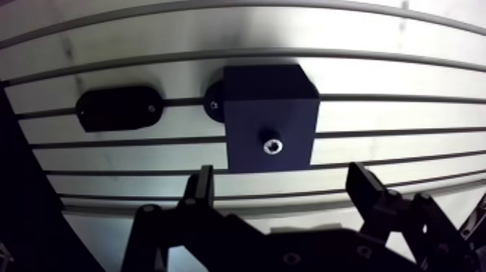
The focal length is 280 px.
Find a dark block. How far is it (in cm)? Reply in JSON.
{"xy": [269, 116], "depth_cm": 21.4}
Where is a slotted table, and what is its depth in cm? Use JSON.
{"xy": [405, 79], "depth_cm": 26.5}
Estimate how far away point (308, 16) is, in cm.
23.0
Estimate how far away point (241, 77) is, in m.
0.241
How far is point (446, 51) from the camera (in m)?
0.239
